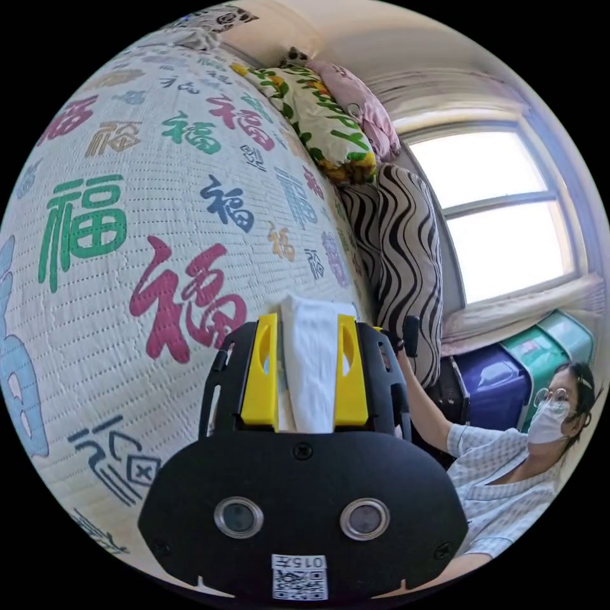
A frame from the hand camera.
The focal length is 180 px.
<question>Depth estimate for the striped pillow at (406, 253), please.
A. 61.4 cm
B. 120.1 cm
C. 234.7 cm</question>
<answer>A.</answer>
<question>Judging by depth only, is the spot at pixel (352, 288) nearer to the viewer than the spot at pixel (297, 298)?
A. Yes
B. No</question>
<answer>B.</answer>
<question>From the striped pillow at (406, 253), how far is the spot at pixel (298, 395)?
A. 64.9 cm
B. 125.5 cm</question>
<answer>A.</answer>
<question>Would you say the spot at pixel (329, 405) lies more than 48 cm from where the camera is?
A. No
B. Yes</question>
<answer>A.</answer>
